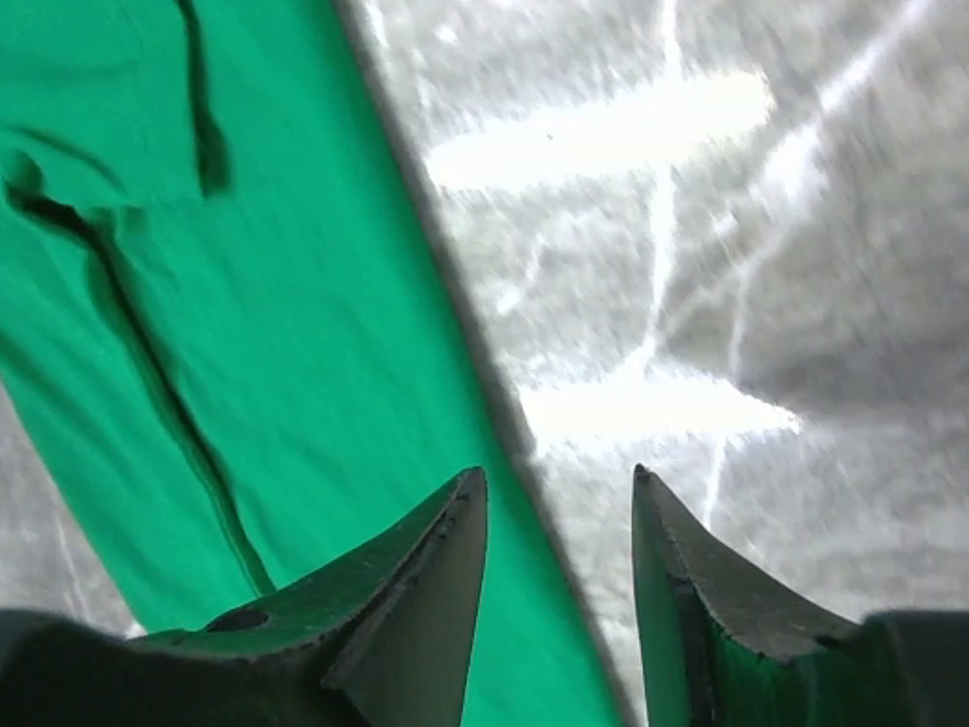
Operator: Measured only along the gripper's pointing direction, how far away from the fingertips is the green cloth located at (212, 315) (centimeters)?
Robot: approximately 9.1 centimeters
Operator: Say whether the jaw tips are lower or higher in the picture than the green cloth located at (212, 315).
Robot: lower
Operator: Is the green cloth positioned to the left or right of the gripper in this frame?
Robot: left
